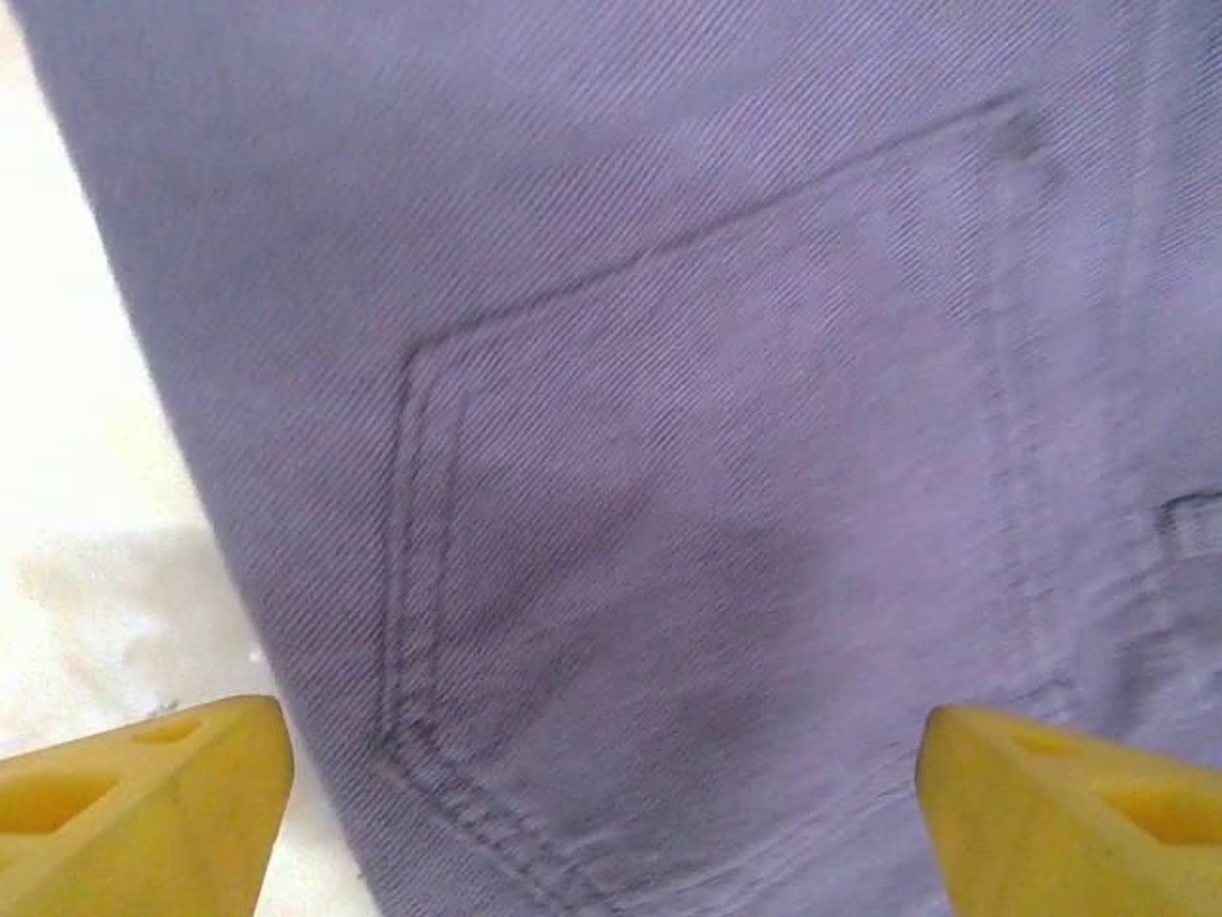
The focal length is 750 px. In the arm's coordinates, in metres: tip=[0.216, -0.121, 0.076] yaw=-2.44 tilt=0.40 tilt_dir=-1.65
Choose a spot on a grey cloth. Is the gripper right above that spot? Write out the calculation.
Grey cloth: at (684, 392)
Where the gripper would land: (539, 622)
Gap right in the picture ≈ 0.026 m
Gap up in the picture ≈ 0.040 m
Picture right, in the arm's axes = (cos(yaw), sin(yaw)) = (cos(-2.44), sin(-2.44)) = (-0.764, -0.645)
Picture up, in the arm's axes = (-sin(yaw), cos(yaw)) = (0.645, -0.764)
Move = gap right × picture right + gap up × picture up = 0.026 × (-0.764, -0.645) + 0.040 × (0.645, -0.764) = (0.006, -0.047) m
Target = tip + move = (0.216, -0.121) + (0.006, -0.047) = (0.222, -0.168) m
Length of the move = √(0.006² + (-0.047)²) = 0.047 m
Lined up (within 0.02 m)? 0.047 ≥ 0.02, so no
